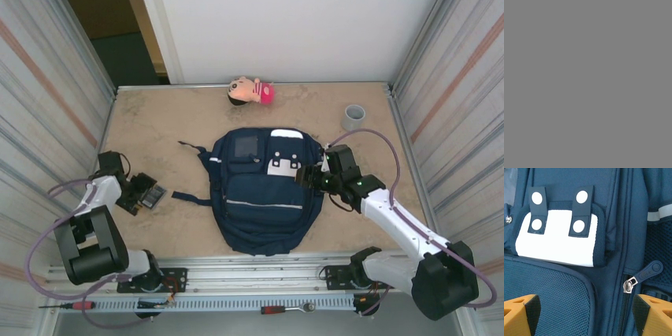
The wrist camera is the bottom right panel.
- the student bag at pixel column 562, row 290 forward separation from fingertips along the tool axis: 42 millimetres
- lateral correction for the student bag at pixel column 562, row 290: left
